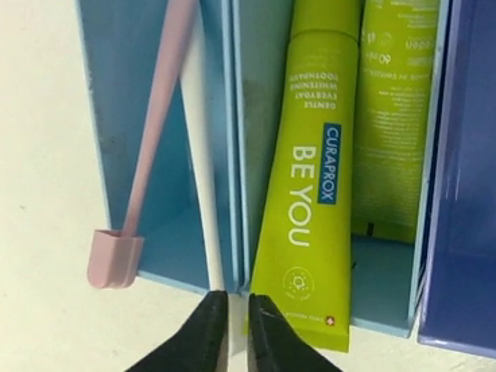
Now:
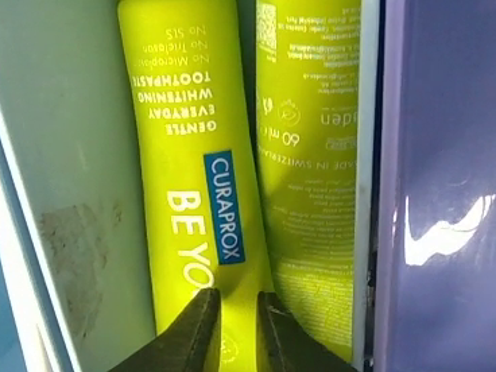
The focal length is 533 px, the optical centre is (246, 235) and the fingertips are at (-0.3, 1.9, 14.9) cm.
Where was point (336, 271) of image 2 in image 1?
[403, 158]
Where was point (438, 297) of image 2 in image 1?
[480, 191]
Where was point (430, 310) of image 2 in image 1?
[474, 201]
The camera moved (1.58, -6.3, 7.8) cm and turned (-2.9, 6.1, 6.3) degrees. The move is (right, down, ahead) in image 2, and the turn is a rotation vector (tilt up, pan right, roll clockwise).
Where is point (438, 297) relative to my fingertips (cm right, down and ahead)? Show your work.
Same point in image 1: (480, 191)
Lens distortion: small
Corrected for the turn = (480, 191) rotated by (2.9, -6.1, -6.3) degrees = (409, 144)
Parallax in y = 144 - 297 = -153 px
Pixels from centre = 144 - 235 = -91 px
Depth = (focal length * move down - pixels from centre * move ahead) / parallax = (533 * (-6.3) - (-91) * 7.8) / (-153) = (-3357.9 - (-709.8)) / (-153) = -2648.1 / (-153) = 17.3 cm
Right of the camera = (x - centre x) * depth / focal length = (438 - 246) * 17.3 / 533 = 6.2 cm
Down from the camera = (y - centre y) * depth / focal length = (297 - 235) * 17.3 / 533 = 2.0 cm
Offset = (right, down, depth) - fingertips = (6.2, 2.0, 17.3) - (-0.3, 1.9, 14.9) = (6.5, 0.1, 2.4) cm
Would the fingertips close on that exact spot? no
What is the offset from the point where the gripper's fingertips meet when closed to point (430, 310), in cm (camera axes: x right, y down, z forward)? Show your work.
Same point in image 1: (474, 201)
Lens distortion: small
Corrected for the turn = (474, 201) rotated by (2.9, -6.1, -6.3) degrees = (404, 155)
Parallax in y = 155 - 310 = -155 px
Pixels from centre = 155 - 235 = -80 px
Depth = (focal length * move down - pixels from centre * move ahead) / parallax = (533 * (-6.3) - (-80) * 7.8) / (-155) = (-3357.9 - (-624)) / (-155) = -2733.9 / (-155) = 17.6 cm
Right of the camera = (x - centre x) * depth / focal length = (430 - 246) * 17.6 / 533 = 6.1 cm
Down from the camera = (y - centre y) * depth / focal length = (310 - 235) * 17.6 / 533 = 2.5 cm
Offset = (right, down, depth) - fingertips = (6.1, 2.5, 17.6) - (-0.3, 1.9, 14.9) = (6.4, 0.6, 2.7) cm
Would the fingertips close on that exact spot? no
